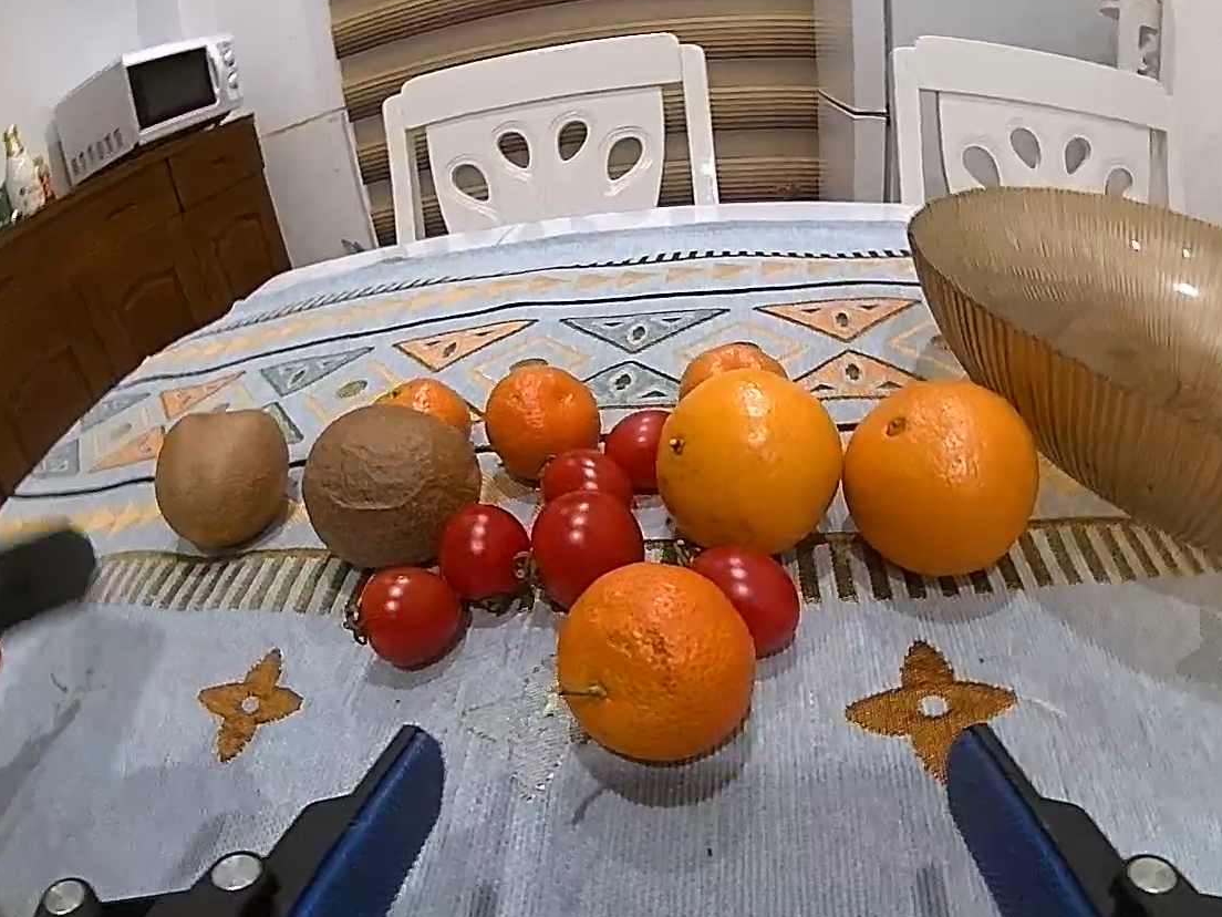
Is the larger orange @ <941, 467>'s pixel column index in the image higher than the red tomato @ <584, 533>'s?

yes

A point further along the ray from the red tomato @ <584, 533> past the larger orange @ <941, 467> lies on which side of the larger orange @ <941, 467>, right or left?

right

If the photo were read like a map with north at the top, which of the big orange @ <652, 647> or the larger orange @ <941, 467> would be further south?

the big orange

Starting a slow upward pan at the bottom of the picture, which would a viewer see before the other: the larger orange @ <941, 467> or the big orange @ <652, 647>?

the big orange

